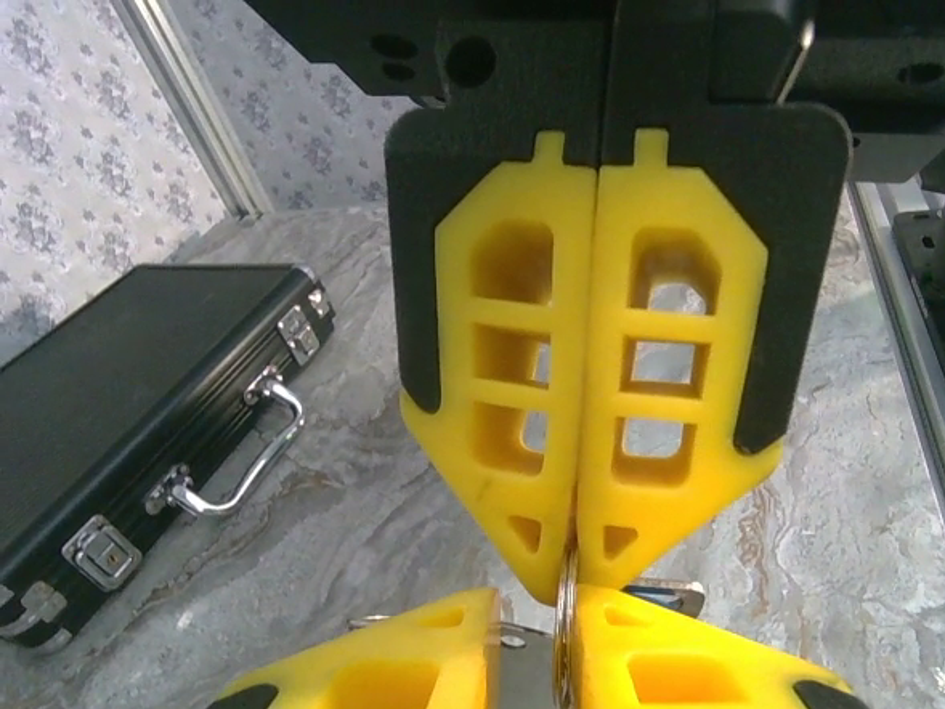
| the metal handle near x=268, y=385 sideways correction (millimeters; use signs: + is left) | +182 |
| required lateral move for the black case near x=130, y=393 | left |
| the metal handle near x=268, y=385 forward separation from the jaw tips along the gripper's axis (millimeters) | 326 |
| forward TCP travel left to the black case near x=130, y=393 (millimeters) | 288 |
